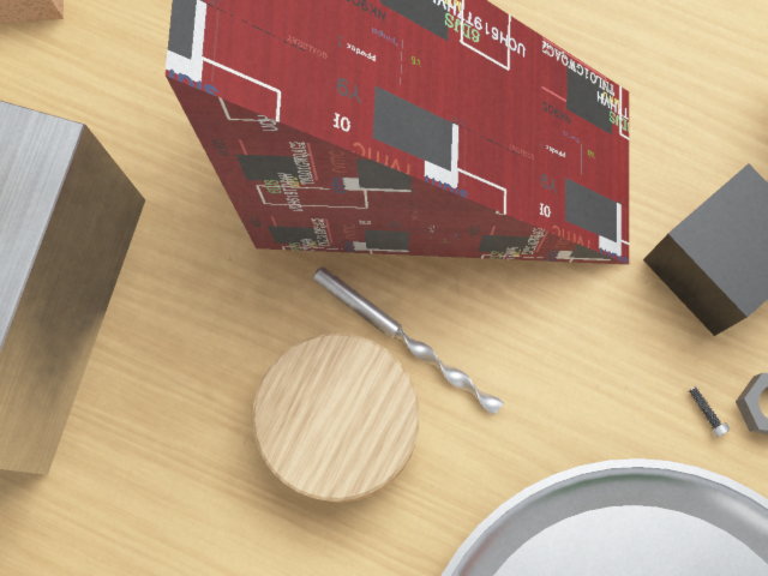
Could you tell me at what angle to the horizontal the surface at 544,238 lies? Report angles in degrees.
90

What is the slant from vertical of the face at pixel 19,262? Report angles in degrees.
90

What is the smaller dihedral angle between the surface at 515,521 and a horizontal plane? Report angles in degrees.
29

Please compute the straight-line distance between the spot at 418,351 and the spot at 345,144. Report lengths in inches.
4.5

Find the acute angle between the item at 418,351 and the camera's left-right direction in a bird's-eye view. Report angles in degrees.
37

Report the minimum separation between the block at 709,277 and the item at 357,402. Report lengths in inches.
3.7

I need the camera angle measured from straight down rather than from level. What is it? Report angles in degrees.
12

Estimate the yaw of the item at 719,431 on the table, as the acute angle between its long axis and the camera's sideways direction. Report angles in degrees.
59

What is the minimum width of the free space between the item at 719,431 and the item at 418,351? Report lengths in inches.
2.5

